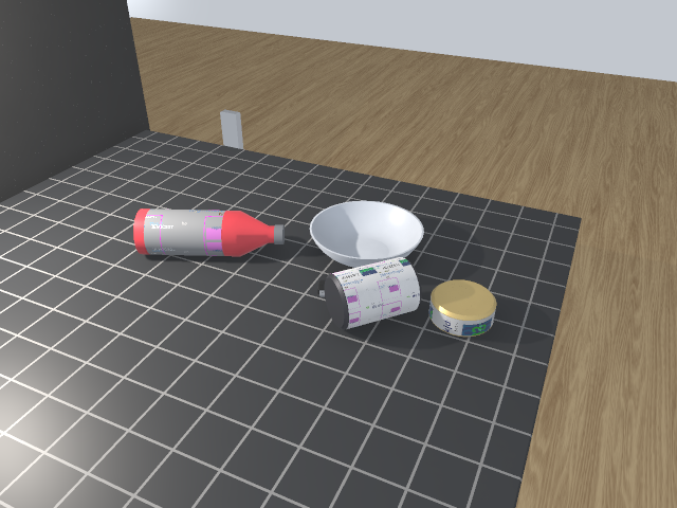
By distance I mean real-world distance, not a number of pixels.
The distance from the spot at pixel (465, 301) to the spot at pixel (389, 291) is 10.4 centimetres.
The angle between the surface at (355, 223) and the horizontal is 42°.
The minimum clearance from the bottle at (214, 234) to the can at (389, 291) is 13.7 centimetres.
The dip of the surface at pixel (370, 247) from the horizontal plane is 0°.
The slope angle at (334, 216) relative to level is 57°.
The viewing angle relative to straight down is 57°.
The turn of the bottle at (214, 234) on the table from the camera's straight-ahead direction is 88°.
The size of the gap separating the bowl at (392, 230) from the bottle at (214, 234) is 4.0 centimetres.
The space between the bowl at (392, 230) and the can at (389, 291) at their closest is 1.8 centimetres.
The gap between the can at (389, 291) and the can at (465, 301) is 1.4 centimetres.
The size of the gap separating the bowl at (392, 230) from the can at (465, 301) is 7.2 centimetres.
